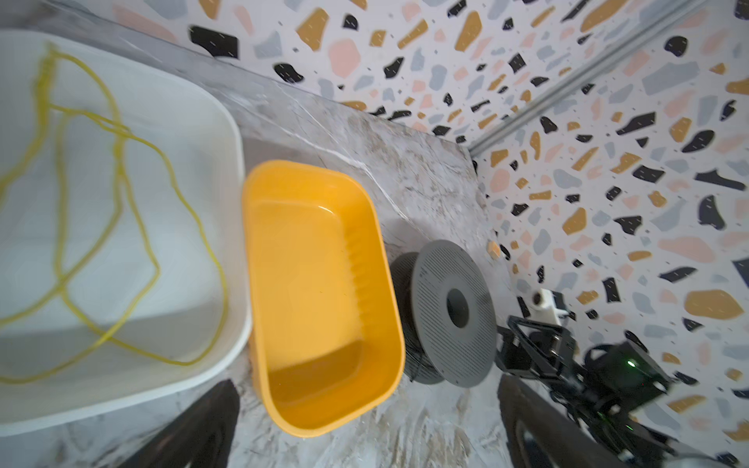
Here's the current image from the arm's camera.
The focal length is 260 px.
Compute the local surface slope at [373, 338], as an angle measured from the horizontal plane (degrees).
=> approx. 79°
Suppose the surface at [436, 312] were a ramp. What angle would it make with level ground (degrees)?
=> approx. 2°
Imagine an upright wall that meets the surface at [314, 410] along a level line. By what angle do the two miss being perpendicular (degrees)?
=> approx. 81°
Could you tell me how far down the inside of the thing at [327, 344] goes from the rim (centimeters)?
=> approx. 6.4 cm
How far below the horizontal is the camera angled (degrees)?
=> approx. 45°
